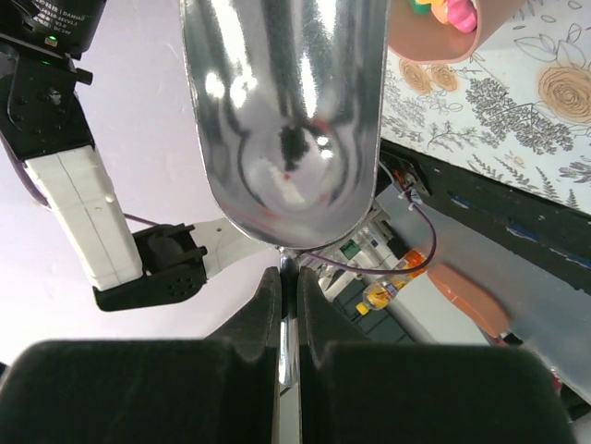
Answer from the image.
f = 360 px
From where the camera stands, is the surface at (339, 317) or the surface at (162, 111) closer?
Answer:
the surface at (339, 317)
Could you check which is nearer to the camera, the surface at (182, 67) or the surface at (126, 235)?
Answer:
the surface at (126, 235)
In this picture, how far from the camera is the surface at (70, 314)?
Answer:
about 85.1cm
